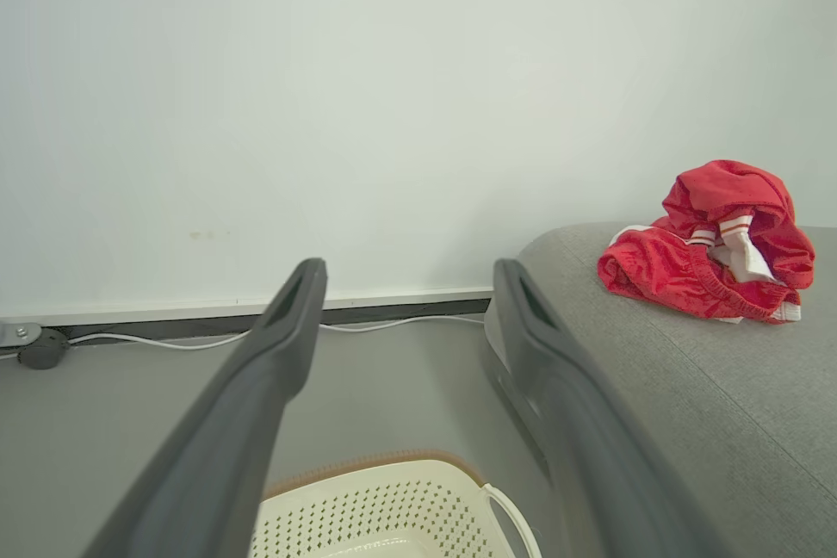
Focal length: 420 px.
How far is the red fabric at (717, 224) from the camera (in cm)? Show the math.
Physical size ≈ 16.9 cm
Opposite edges: (693, 314), (735, 162)
Size in pixels = √((735 − 693)² + (314 − 162)²) = 158 px
Distance from the camera = focal length × physical size ÷ size in pixels = 420 × 16.9 ÷ 158 = 44.9 cm
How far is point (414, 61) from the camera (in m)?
0.533
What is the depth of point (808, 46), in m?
0.722
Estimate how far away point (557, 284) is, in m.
0.543
